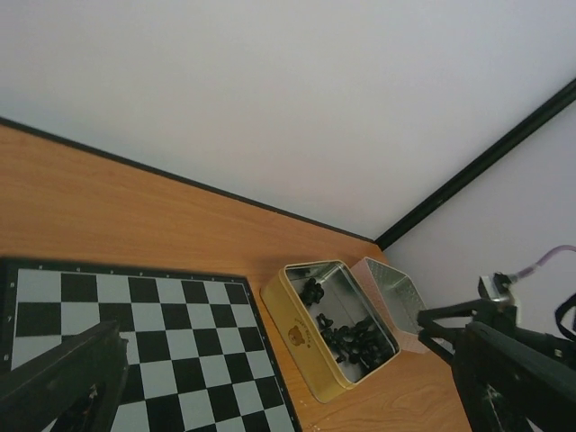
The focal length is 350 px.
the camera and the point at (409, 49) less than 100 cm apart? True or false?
true
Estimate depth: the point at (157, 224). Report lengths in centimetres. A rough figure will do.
48 cm
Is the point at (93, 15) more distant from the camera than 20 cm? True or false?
true
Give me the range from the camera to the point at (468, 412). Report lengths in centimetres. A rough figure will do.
9 cm
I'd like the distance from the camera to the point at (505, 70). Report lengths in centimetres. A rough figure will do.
67 cm
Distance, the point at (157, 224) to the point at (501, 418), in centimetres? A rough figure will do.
46 cm
